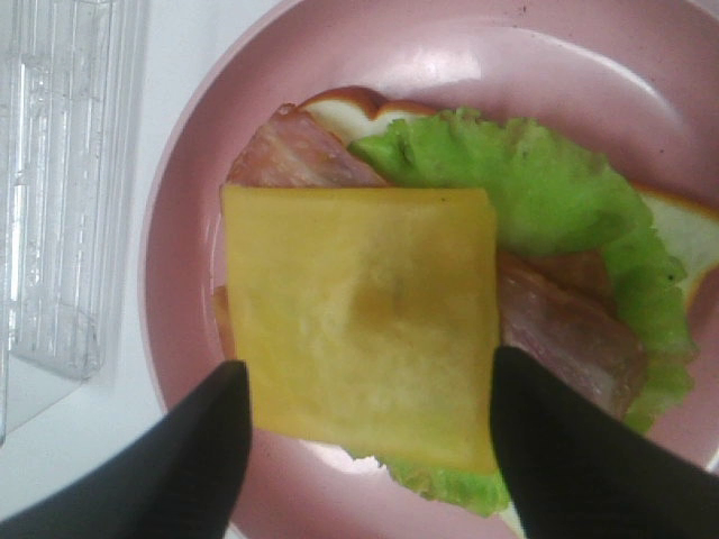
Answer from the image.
Q1. If this photo were rotated 180 degrees, which side would the plate at pixel (618, 73) be on, right or left?
A1. Left.

Q2. If the wrist camera were aimed at the bacon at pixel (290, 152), which way should it pan to aim at the lettuce leaf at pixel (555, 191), left or right?
A2. Right.

Q3. To nest the lettuce leaf onto the bacon, which horizontal direction must the lettuce leaf move as the camera sees it: left or right?
A3. Left.

